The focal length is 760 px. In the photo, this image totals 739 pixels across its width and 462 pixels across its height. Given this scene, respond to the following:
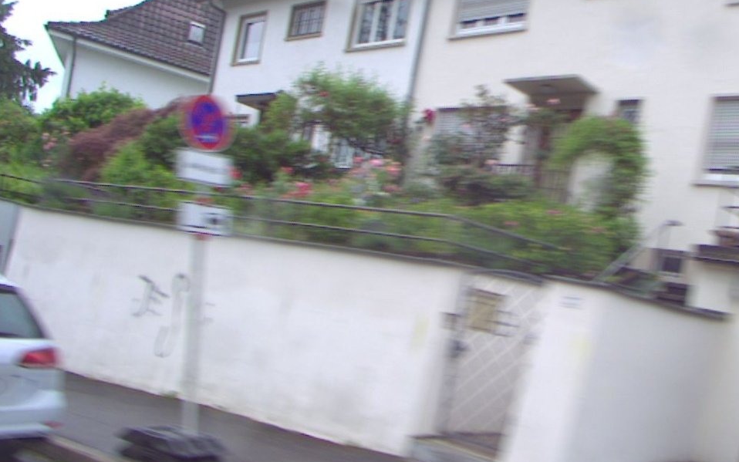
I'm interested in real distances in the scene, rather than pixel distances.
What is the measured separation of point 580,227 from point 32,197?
399 inches

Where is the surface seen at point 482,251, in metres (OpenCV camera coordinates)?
(1.22, 0.19, 8.18)

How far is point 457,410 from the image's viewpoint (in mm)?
7837

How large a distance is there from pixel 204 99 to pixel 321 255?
9.78ft

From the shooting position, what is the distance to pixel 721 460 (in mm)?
7751

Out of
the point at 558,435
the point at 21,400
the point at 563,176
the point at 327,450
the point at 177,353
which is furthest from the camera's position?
the point at 563,176

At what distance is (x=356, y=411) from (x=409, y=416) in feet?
2.29

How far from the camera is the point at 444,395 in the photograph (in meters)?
7.55

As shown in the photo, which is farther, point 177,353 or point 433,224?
point 177,353

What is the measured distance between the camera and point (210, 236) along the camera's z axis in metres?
6.18

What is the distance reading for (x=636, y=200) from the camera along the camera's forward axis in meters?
11.0

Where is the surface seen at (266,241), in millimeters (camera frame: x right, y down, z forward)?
(-1180, 139, 9479)

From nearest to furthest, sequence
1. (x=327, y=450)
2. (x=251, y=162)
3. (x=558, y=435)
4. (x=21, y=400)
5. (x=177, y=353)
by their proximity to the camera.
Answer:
(x=21, y=400) → (x=558, y=435) → (x=327, y=450) → (x=177, y=353) → (x=251, y=162)

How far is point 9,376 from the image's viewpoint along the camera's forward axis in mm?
5590

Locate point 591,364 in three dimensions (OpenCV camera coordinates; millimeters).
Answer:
(1913, 1097, 6351)

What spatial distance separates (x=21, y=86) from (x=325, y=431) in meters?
36.9

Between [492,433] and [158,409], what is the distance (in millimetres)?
3748

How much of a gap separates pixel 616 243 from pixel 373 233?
415 cm

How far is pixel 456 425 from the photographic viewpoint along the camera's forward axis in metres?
7.78

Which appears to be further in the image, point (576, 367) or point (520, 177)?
point (520, 177)

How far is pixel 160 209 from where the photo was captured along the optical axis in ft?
37.5

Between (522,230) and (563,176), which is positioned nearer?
(522,230)

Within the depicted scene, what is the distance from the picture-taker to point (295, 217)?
1045 cm
